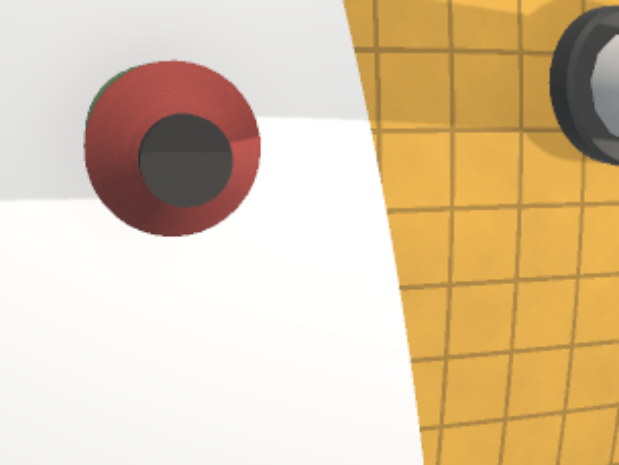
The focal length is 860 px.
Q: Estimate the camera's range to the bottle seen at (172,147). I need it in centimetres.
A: about 27.2 centimetres
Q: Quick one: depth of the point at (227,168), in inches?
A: about 10.9 inches
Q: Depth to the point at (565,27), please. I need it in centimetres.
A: about 46.4 centimetres
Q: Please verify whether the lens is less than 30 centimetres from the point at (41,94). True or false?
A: false
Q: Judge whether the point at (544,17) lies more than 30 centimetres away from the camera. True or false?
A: true
